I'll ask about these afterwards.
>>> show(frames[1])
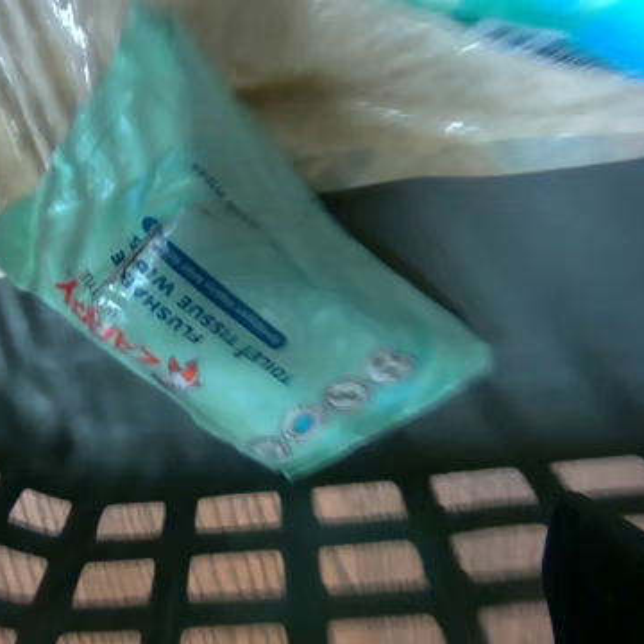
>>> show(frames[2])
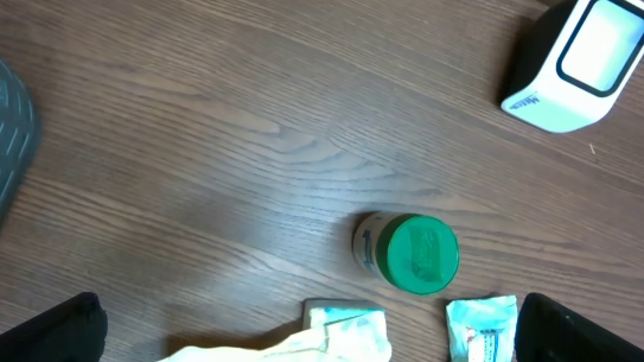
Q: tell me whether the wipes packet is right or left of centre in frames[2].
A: right
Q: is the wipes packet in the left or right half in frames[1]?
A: left
